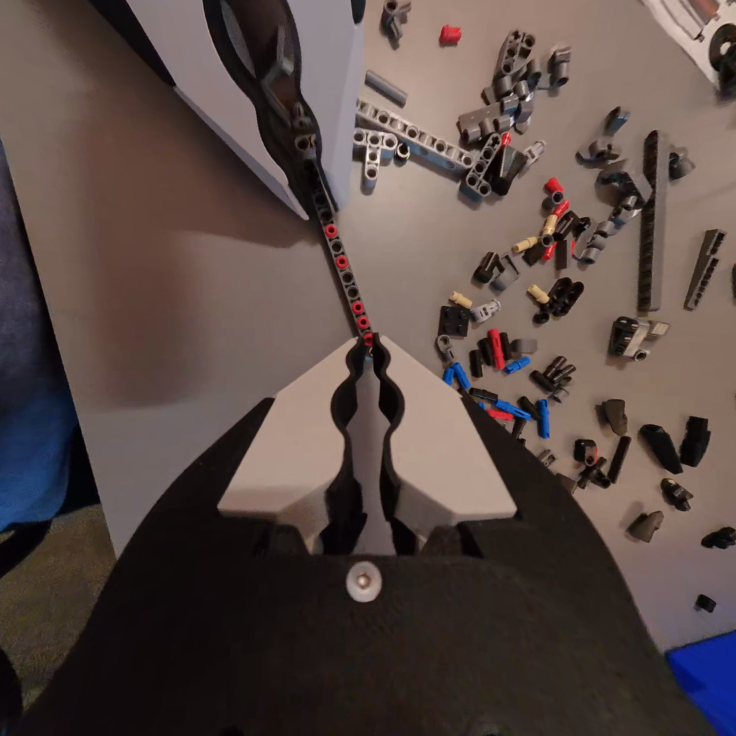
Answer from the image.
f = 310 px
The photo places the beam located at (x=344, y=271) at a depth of 15.9 cm.
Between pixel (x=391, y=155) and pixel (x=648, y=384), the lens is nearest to pixel (x=391, y=155).
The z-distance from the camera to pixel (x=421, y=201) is 16.8 cm.
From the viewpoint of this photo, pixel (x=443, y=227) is 17.1 cm away.
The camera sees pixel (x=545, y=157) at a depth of 17.6 cm.
